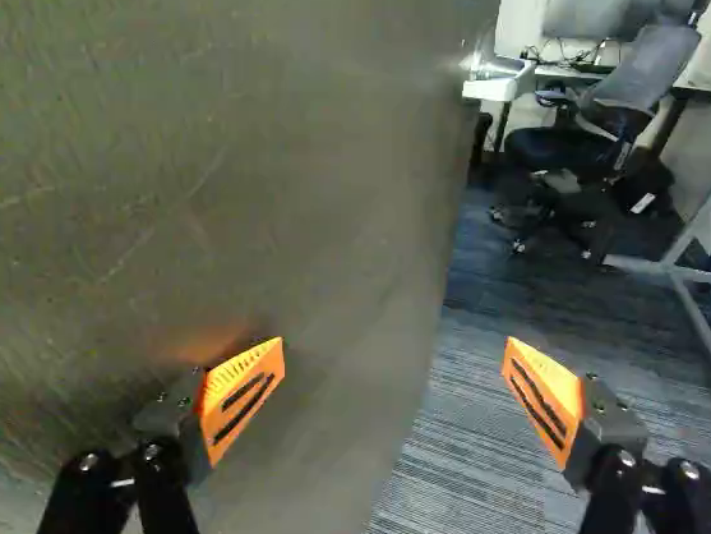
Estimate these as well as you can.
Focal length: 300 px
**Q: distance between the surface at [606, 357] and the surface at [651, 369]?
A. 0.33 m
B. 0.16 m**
B

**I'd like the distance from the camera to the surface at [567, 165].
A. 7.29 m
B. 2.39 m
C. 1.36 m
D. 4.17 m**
C

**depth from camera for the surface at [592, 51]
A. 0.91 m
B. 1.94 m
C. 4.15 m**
B

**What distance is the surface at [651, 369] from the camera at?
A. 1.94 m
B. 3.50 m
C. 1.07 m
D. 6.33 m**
C

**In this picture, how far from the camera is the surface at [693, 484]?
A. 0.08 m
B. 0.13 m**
A

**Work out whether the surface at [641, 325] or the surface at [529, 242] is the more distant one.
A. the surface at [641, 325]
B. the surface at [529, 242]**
B

